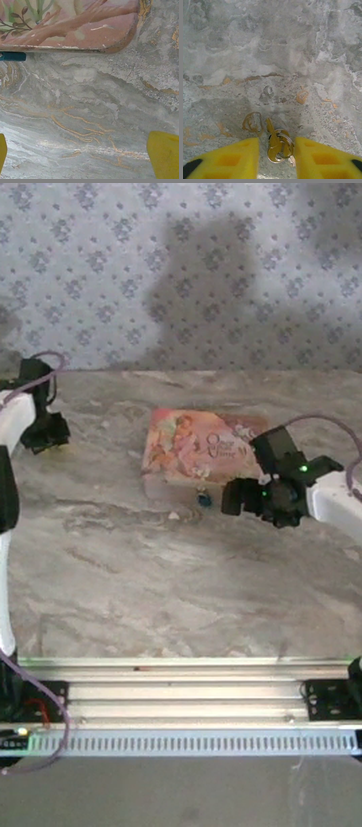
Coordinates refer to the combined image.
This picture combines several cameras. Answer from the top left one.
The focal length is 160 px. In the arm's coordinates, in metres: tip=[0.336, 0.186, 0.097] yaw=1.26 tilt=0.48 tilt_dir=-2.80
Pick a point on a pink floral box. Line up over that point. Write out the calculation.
Pink floral box: at (45, 11)
Spot straight below the gripper: (100, 107)
Error right in the image ≈ -0.014 m
Error up in the image ≈ 0.071 m
Image right, in the arm's axes = (cos(yaw), sin(yaw)) = (cos(1.26), sin(1.26)) = (0.306, 0.952)
Image up, in the arm's axes = (-sin(yaw), cos(yaw)) = (-0.952, 0.306)
Move = error right × image right + error up × image up = -0.014 × (0.306, 0.952) + 0.071 × (-0.952, 0.306) = (-0.072, 0.008) m
New position = tip + move = (0.336, 0.186) + (-0.072, 0.008) = (0.264, 0.194) m
Distance to move = √((-0.072)² + 0.008²) = 0.072 m
Already lined up (within 0.02 m)? 0.072 ≥ 0.02, so no
